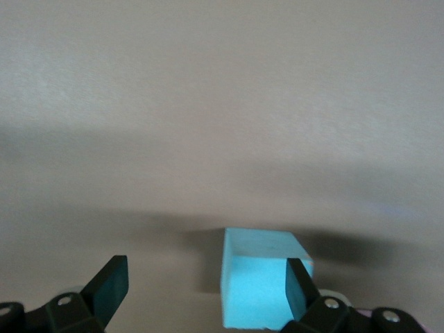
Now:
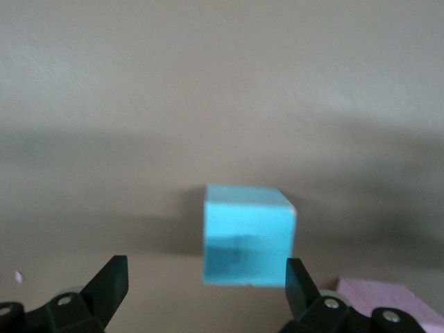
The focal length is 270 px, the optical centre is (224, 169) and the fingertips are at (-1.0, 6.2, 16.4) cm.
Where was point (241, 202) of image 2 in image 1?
[260, 246]
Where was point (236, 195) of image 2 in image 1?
[253, 236]
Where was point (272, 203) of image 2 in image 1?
[289, 250]
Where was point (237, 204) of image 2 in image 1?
[257, 249]
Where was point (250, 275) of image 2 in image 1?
[268, 321]
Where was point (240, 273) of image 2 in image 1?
[258, 318]
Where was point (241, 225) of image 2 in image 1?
[260, 270]
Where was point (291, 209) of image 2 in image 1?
[308, 259]
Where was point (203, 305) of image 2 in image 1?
out of view
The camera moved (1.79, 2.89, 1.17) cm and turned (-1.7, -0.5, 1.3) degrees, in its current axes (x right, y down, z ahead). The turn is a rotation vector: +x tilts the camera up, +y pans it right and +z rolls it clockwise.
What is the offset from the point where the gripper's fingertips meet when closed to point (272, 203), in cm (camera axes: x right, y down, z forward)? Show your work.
Same point in image 1: (289, 250)
Lens distortion: small
With the camera's turn undone = (289, 250) rotated by (1.7, 0.5, -1.3) degrees = (293, 240)
Shift in y = 240 - 203 = 37 px
Pixels from centre = 240 - 169 = 71 px
Depth = (focal length * move down - pixels from centre * move ahead) / shift = (270 * 2.89 - 71 * 1.17) / 37 = (780.3 - 83.07) / 37 = 697.23 / 37 = 18.8 cm
Right of the camera = (x - centre x) * depth / focal length = (272 - 224) * 18.8 / 270 = 3.3 cm
Down from the camera = (y - centre y) * depth / focal length = (203 - 169) * 18.8 / 270 = 2.4 cm
Offset = (right, down, depth) - fingertips = (3.3, 2.4, 18.8) - (-1.0, 6.2, 16.4) = (4.3, -3.8, 2.4) cm
Would closing now pinch that exact spot? no
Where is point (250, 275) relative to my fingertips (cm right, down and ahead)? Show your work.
Same point in image 1: (268, 321)
Lens distortion: small
With the camera's turn undone = (268, 321) rotated by (1.7, 0.5, -1.3) degrees = (273, 310)
Shift in y = 310 - 275 = 35 px
Pixels from centre = 310 - 169 = 141 px
Depth = (focal length * move down - pixels from centre * move ahead) / shift = (270 * 2.89 - 141 * 1.17) / 35 = (780.3 - 164.97) / 35 = 615.33 / 35 = 17.6 cm
Right of the camera = (x - centre x) * depth / focal length = (250 - 224) * 17.6 / 270 = 1.7 cm
Down from the camera = (y - centre y) * depth / focal length = (275 - 169) * 17.6 / 270 = 6.9 cm
Offset = (right, down, depth) - fingertips = (1.7, 6.9, 17.6) - (-1.0, 6.2, 16.4) = (2.7, 0.7, 1.2) cm
Would closing now pinch that exact spot? maybe
